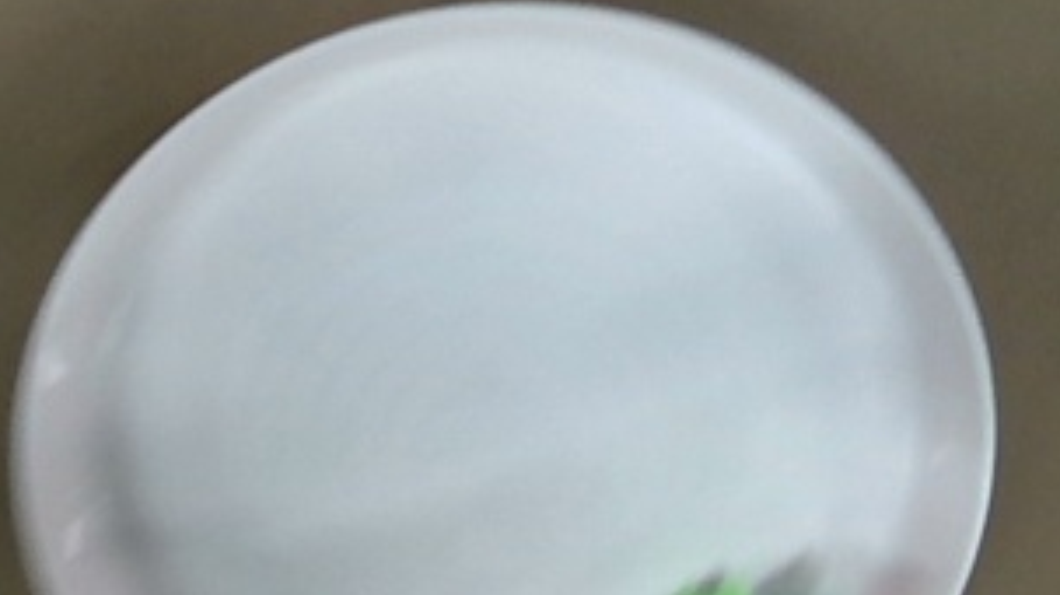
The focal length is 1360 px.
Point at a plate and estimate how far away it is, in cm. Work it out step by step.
Position in the image: (516, 334)
Endpoints: (37, 323), (987, 495)
Size in the image = √((987 - 37)² + (495 - 323)²) = 965 px
Physical size ≈ 18.6 cm
Depth = focal length × physical size / size in the image = 1360 × 18.6 / 965 = 26.2 cm
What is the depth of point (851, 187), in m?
0.245
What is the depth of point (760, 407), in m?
0.268
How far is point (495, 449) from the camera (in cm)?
27.3
